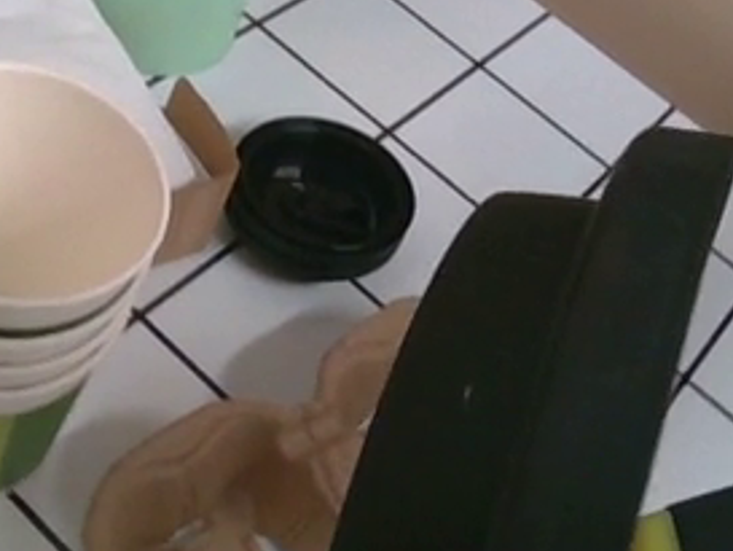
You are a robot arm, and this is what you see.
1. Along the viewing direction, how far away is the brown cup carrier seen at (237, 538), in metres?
0.414 metres
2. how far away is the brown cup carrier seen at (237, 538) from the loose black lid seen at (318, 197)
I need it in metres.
0.181 metres
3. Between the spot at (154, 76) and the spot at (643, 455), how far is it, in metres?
0.514 metres
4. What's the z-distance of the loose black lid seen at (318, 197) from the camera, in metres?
0.524 metres
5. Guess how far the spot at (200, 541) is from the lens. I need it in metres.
0.408 metres
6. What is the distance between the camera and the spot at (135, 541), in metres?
0.378 metres
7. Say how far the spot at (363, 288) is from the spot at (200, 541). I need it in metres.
0.163 metres
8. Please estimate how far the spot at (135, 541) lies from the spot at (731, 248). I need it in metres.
0.413 metres
